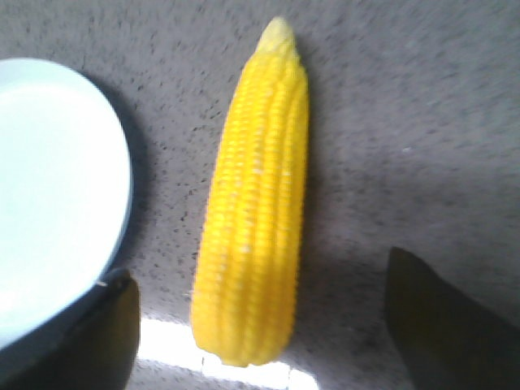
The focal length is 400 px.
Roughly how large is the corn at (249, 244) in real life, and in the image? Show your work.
True span ~ 18.5 cm
Edges: (237, 366), (273, 20)
Apparent span = sqrt((273 - 237)**2 + (366 - 20)**2) = 348 px
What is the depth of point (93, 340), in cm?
8.9
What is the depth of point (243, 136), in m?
0.20
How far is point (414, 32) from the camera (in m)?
0.24
